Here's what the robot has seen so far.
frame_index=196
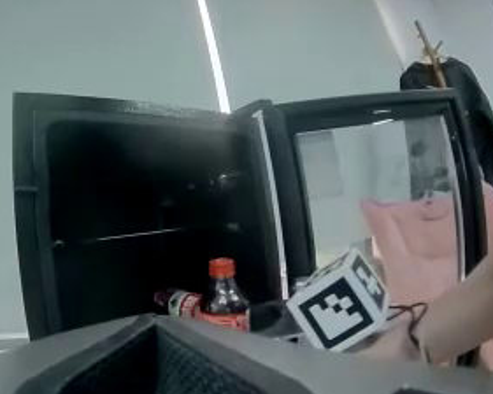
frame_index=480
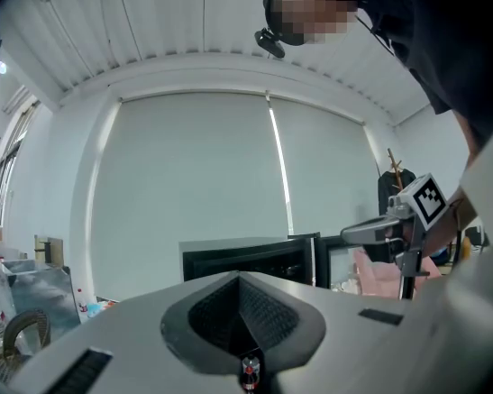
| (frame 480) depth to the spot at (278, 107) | 58.9 inches |
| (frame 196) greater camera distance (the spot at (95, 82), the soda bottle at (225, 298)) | the spot at (95, 82) |
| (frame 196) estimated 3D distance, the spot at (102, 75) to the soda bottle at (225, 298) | 43.6 inches |
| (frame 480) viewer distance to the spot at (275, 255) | 13.8 inches |
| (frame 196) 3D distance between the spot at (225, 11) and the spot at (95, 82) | 34.4 inches |
